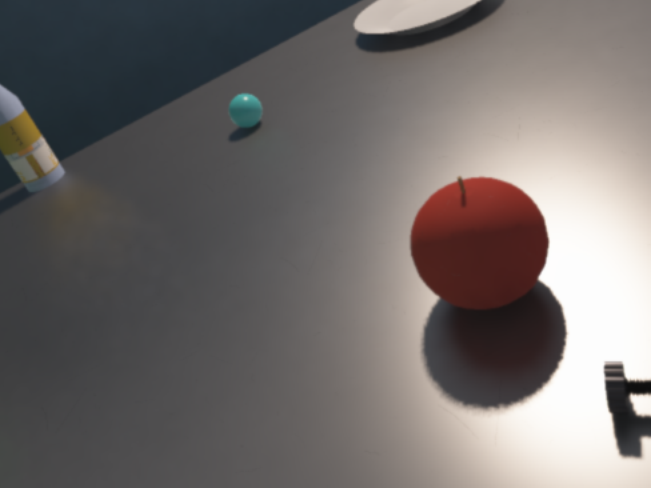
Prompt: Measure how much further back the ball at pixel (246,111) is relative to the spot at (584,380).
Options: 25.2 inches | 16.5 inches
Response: 16.5 inches

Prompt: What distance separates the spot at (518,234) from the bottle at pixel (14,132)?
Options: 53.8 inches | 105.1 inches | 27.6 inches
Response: 27.6 inches

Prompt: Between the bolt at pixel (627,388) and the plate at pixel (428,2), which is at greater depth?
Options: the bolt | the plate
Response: the plate

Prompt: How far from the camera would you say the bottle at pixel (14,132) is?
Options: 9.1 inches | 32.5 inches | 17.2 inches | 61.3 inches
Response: 32.5 inches

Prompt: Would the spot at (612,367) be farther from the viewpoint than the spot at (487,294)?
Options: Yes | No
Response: No

